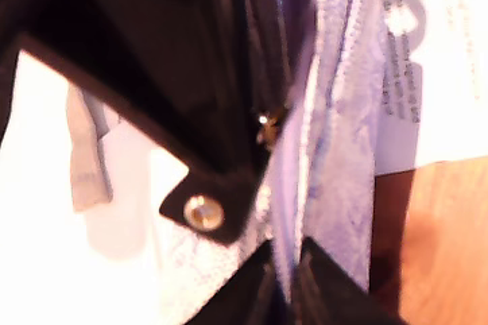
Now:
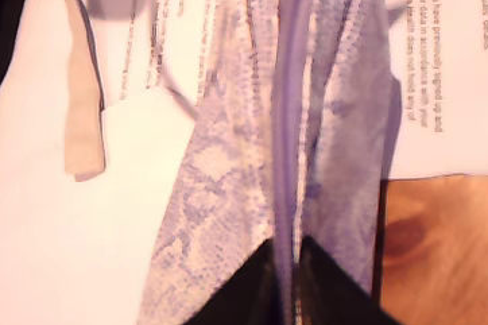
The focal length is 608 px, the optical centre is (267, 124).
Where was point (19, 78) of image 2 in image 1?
[23, 127]
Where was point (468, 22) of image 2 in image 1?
[431, 10]
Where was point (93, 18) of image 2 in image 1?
hidden
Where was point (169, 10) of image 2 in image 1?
hidden
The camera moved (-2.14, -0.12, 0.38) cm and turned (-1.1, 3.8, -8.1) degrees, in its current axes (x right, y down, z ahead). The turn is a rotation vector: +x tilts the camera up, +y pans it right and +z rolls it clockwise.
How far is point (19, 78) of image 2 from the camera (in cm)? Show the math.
Match in image 1: (23, 127)
Lens distortion: small
With the camera's turn undone = (23, 127) rotated by (1.1, -3.8, 8.1) degrees = (-22, 77)
Parallax in x = -22 − 19 = -41 px
Pixels from centre = -22 − 267 = -289 px
Depth = (focal length × move right − pixels from centre × move ahead) / parallax = (608 × (-2.14) − (-289) × 0.38) / (-41) = (-1301.12 − (-109.82)) / (-41) = -1191.3 / (-41) = 29.1 cm
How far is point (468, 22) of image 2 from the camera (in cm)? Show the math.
Match in image 1: (431, 10)
Lens distortion: small
With the camera's turn undone = (431, 10) rotated by (1.1, -3.8, 8.1) degrees = (404, 21)
Parallax in x = 404 − 468 = -64 px
Pixels from centre = 404 − 267 = 137 px
Depth = (focal length × move right − pixels from centre × move ahead) / parallax = (608 × (-2.14) − 137 × 0.38) / (-64) = (-1301.12 − 52.06) / (-64) = -1353.18 / (-64) = 21.1 cm
